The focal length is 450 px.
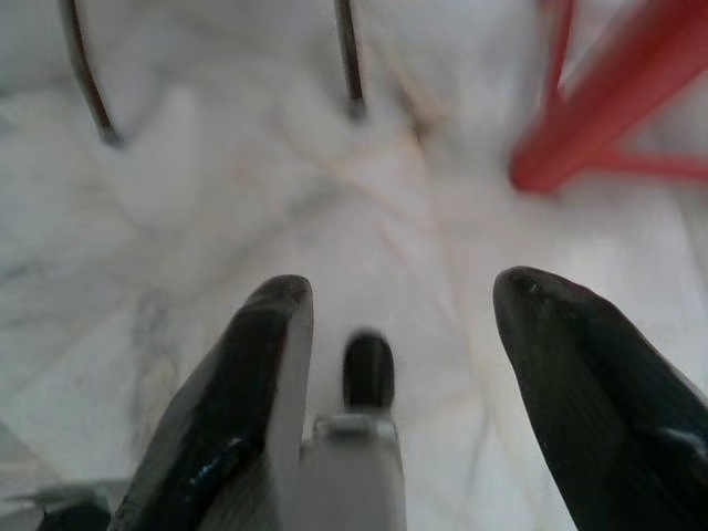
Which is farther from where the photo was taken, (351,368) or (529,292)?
(351,368)

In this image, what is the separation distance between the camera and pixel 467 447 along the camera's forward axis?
62.1 cm

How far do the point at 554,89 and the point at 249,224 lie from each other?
473 mm

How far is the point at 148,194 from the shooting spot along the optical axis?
0.779 metres

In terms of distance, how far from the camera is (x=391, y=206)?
67.4 centimetres

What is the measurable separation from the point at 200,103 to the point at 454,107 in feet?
1.501

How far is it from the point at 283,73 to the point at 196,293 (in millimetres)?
411

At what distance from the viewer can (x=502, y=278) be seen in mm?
101

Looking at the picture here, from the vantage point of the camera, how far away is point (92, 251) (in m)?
0.768

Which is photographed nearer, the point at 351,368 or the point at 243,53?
the point at 351,368

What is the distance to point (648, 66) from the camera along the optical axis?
358 millimetres

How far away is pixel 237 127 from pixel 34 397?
0.552m

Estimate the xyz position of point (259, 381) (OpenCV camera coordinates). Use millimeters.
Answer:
(-13, 16, 61)

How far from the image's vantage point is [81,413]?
69.7 cm

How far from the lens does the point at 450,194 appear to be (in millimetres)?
667

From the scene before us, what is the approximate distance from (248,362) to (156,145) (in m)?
0.850

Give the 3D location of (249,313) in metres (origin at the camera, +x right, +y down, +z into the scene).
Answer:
(-0.018, 0.008, 0.075)

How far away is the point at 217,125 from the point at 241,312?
797mm

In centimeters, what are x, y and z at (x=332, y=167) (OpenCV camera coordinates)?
(-3.4, -15.0, 69.9)

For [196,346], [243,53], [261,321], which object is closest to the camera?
[261,321]

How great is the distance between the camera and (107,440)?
68.4cm

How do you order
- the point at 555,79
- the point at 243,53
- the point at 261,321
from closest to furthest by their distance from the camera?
1. the point at 261,321
2. the point at 555,79
3. the point at 243,53

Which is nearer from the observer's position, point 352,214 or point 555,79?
point 555,79
